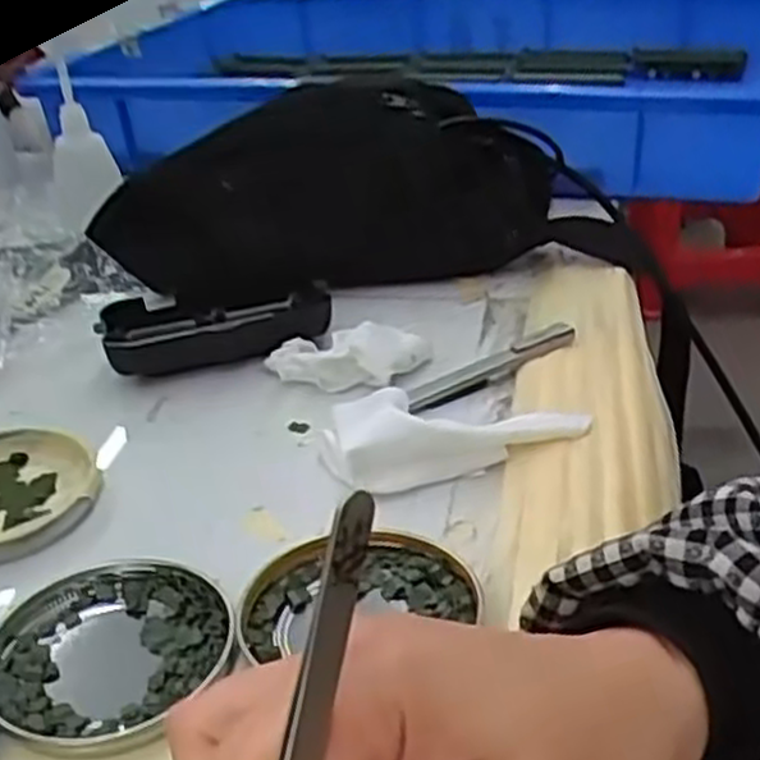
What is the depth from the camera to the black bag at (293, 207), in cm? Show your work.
Opposite edges: (87, 228), (552, 169)
Physical size across the line of sight: about 26.2 cm
Size in pixels = sqrt((552 - 87)^2 + (228 - 169)^2) = 469 px
Focal length: about 960 px
Depth = focal length * physical size / size in pixels = 960 * 26.2 / 469 = 53.6 cm
